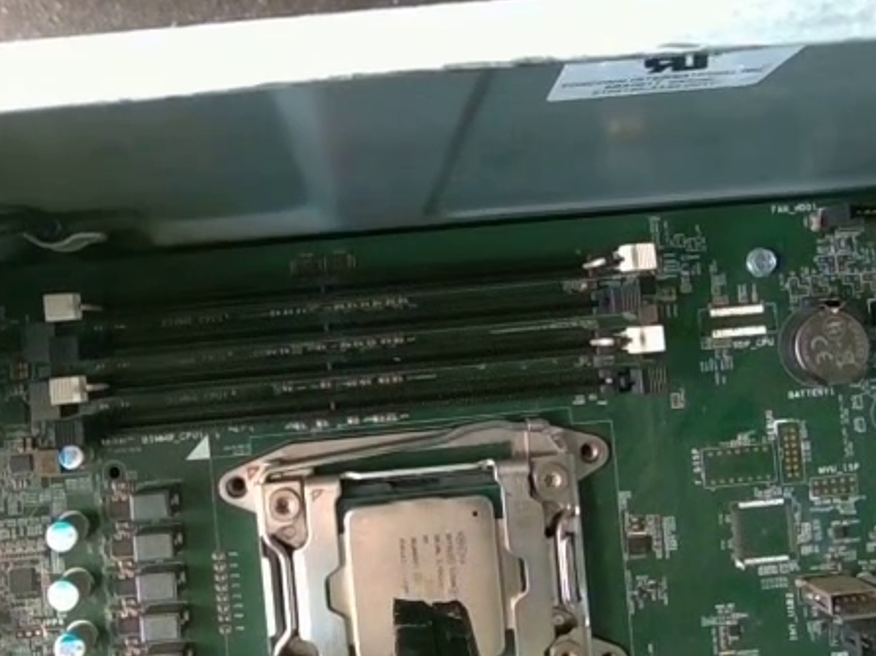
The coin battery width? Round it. The coin battery: about 2 cm.
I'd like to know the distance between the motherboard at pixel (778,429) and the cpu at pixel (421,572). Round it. Estimated: 10 cm.
